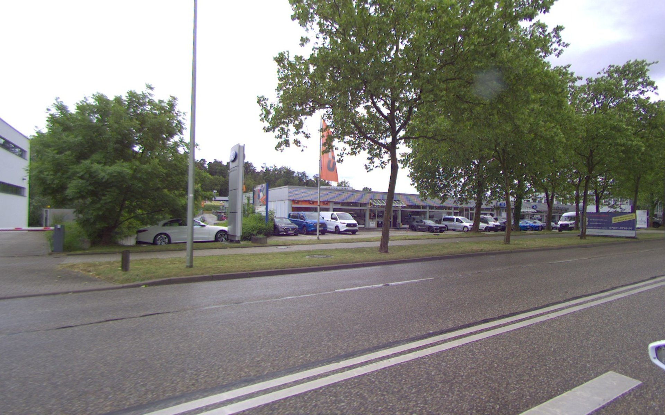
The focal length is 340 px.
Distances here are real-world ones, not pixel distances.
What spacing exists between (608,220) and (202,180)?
30.4 meters

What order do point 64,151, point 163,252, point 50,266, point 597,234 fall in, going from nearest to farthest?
point 50,266 < point 163,252 < point 64,151 < point 597,234

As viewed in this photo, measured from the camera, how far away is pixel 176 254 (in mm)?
11997

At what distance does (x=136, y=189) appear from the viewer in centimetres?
1330

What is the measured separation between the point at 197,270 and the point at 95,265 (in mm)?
2885

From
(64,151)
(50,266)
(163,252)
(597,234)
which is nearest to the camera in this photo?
(50,266)

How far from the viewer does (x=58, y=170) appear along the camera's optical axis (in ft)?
41.6

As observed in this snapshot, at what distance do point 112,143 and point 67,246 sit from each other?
4.33m

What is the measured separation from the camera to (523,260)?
1177 centimetres

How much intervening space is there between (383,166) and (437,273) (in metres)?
9.80

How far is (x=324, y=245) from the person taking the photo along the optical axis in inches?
624

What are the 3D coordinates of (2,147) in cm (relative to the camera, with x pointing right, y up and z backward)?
(-3042, 547, -3122)

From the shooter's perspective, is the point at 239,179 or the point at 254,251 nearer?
the point at 254,251

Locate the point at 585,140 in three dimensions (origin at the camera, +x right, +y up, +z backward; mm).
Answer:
(16706, 4417, -22700)

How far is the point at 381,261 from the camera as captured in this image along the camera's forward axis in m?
12.2

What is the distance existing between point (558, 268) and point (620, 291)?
337cm

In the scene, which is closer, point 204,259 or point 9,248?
point 204,259

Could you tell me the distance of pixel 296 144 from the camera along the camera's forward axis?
16304mm

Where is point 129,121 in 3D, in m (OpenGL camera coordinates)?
(-7.83, 3.25, -13.00)

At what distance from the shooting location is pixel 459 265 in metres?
10.9

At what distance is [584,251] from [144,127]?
1980 centimetres

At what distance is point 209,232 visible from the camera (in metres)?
18.4

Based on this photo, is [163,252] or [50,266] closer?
[50,266]
